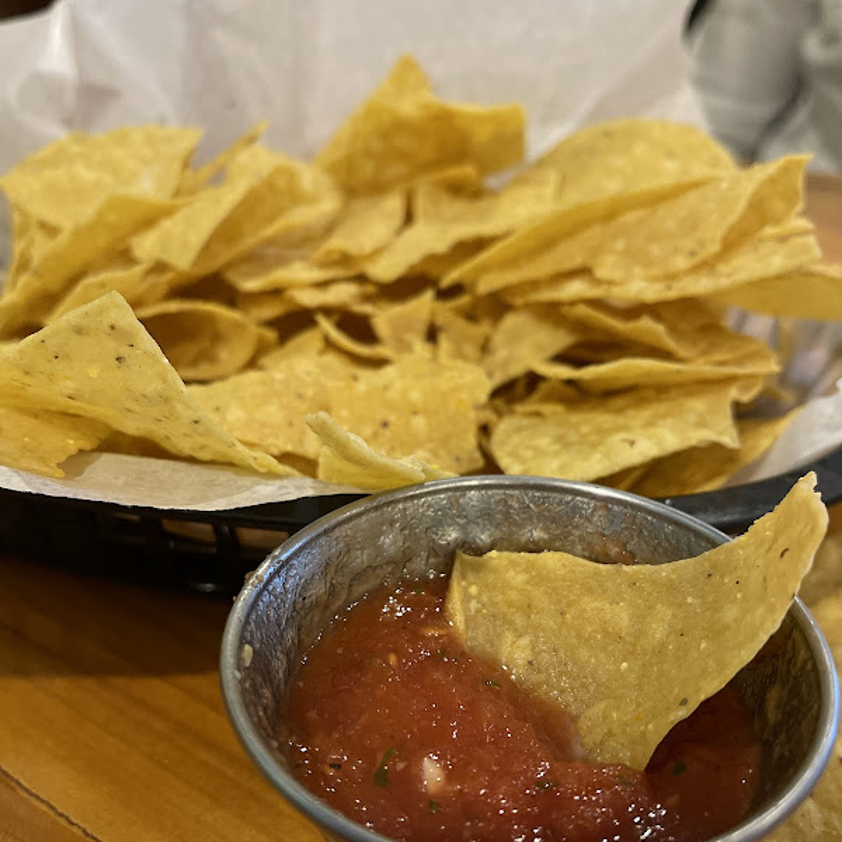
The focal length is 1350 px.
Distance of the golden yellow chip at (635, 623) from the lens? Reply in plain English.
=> It's 192 mm away.
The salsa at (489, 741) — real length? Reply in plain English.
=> 62 mm or so.
